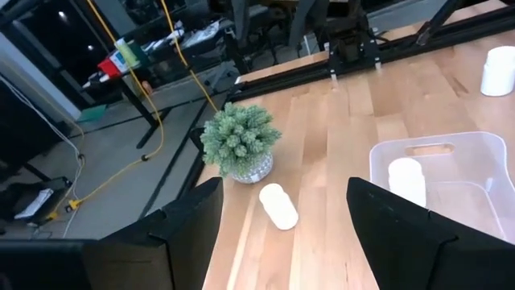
- How wide does the bottle at <274, 198> measure? (in millimetres)
- around 40 millimetres
- Say which is nearer to the lens: the plant at <238, 137> or the bottle at <274, 198>.
- the bottle
- Please work out how wide the plant at <238, 137> is. (in millimetres)
- around 142 millimetres
